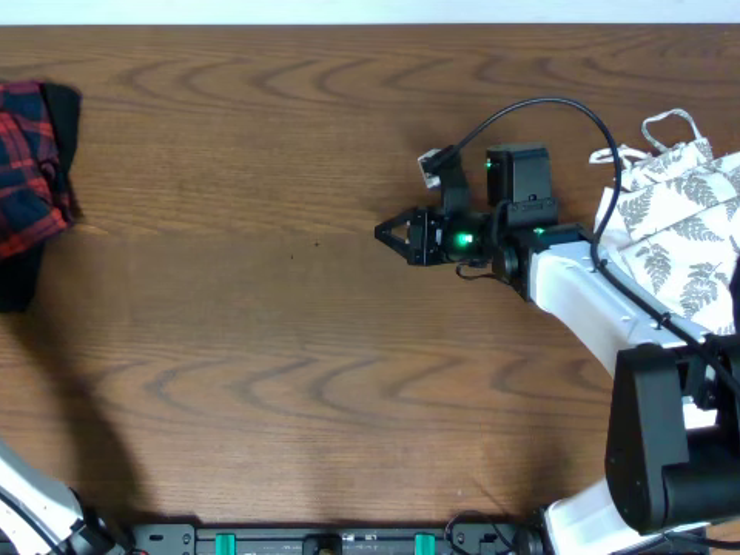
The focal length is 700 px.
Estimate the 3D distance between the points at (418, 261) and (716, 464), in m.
0.38
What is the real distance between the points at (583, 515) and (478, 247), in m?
0.29
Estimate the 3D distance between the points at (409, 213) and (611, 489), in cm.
39.7
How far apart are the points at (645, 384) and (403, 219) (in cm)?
41.3
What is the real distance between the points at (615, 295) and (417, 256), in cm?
26.2
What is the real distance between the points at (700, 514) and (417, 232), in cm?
42.4
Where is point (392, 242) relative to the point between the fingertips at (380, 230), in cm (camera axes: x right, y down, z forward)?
1.2, 1.6, -2.3
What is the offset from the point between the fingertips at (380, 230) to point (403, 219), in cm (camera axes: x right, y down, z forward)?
2.1, -1.0, -4.2
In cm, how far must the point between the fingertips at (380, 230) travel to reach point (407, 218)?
5.7
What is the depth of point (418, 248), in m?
0.78
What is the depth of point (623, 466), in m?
0.48
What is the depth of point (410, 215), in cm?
81.9
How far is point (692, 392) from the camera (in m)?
0.49
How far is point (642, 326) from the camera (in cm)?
50.1
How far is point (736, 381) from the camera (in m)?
0.46
